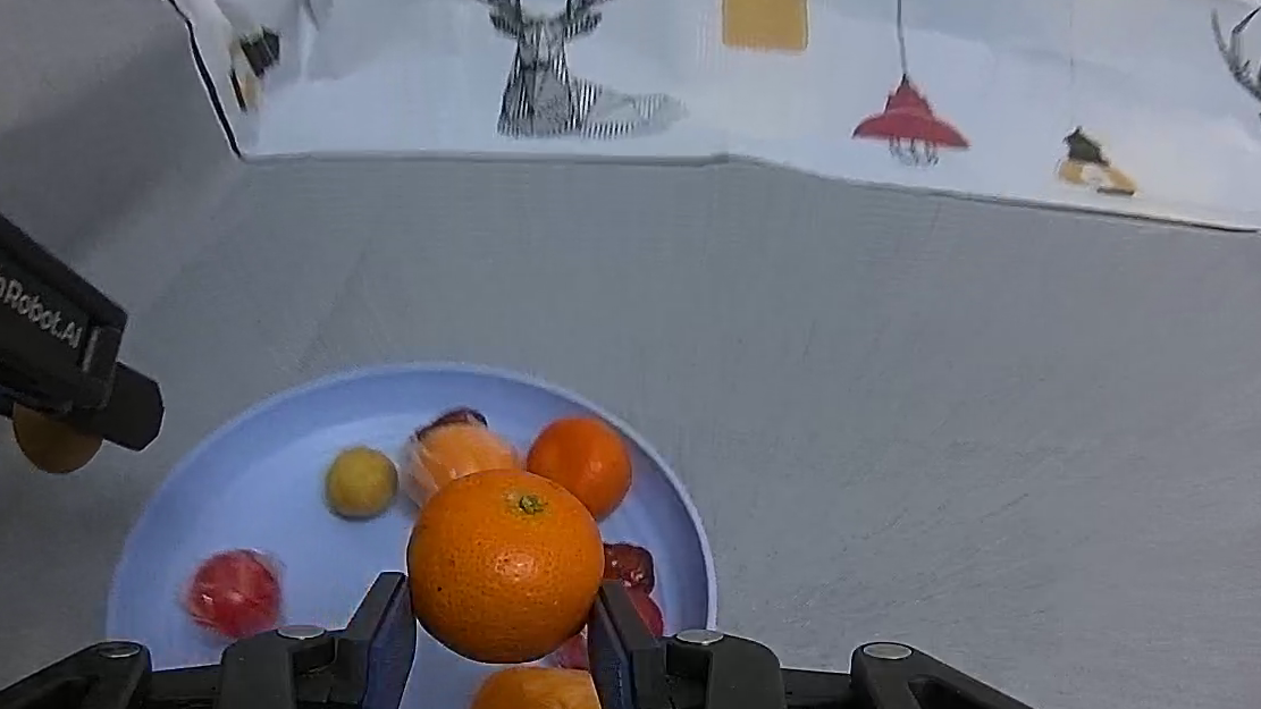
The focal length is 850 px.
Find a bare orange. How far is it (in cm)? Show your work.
Location: (582, 454)
Edge pixels: (544, 429), (628, 490)
Span in the image = √((628 − 544)² + (490 − 429)²) = 104 px
Real span ≈ 3.6 cm
Distance from the camera = focal length × real span ÷ span in the image = 850 × 3.6 ÷ 104 = 29.4 cm
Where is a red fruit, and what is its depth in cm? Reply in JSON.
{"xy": [236, 598], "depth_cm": 25.9}
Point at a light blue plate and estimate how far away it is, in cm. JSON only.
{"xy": [249, 490], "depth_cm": 31.3}
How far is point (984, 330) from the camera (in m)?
0.37
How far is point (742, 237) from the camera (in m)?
0.43
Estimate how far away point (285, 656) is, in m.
0.09
